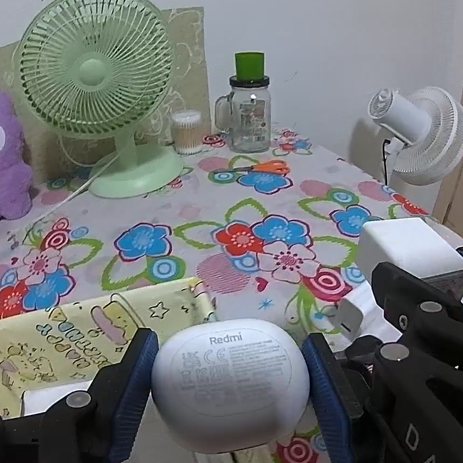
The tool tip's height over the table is 14.7cm.
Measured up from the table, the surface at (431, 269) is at 17.2cm.
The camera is 25.9cm above the table.
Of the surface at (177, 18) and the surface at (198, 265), the surface at (177, 18) is higher.
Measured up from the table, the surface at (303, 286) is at 0.0cm.
